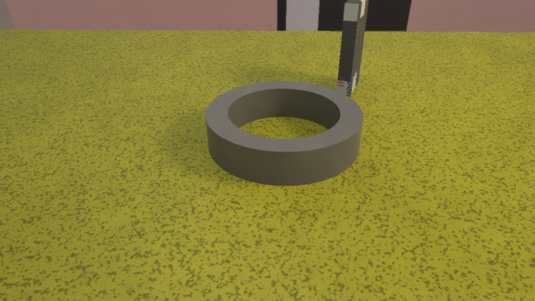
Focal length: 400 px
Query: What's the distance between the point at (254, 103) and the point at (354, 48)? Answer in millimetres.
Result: 94
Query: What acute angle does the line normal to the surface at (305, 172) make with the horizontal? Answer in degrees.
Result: 0
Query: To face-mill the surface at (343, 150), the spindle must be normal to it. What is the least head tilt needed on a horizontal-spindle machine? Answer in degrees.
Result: 0
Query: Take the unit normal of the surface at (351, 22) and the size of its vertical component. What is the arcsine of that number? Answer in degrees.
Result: 0
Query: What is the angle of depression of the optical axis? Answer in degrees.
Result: 32
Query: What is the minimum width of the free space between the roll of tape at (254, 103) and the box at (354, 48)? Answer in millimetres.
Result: 37
